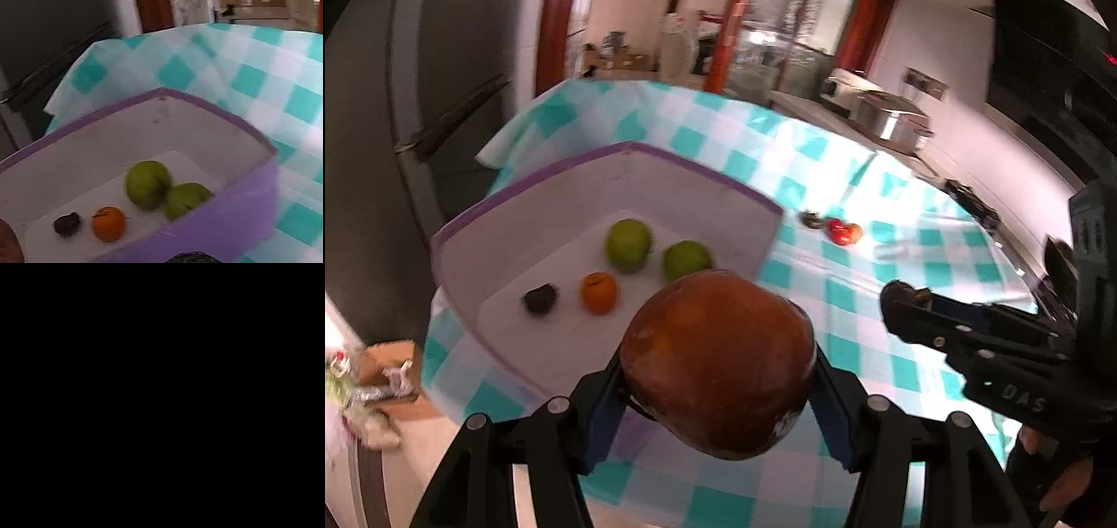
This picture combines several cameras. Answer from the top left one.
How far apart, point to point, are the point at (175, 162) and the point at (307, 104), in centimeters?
~24.4 centimeters
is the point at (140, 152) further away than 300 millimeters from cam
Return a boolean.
True
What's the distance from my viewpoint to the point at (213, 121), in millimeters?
I'd say 382 millimeters.
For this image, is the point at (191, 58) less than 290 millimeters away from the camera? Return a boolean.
False
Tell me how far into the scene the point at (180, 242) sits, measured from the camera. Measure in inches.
9.4 inches, roughly.
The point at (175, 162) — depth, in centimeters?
Its depth is about 47.1 centimeters.
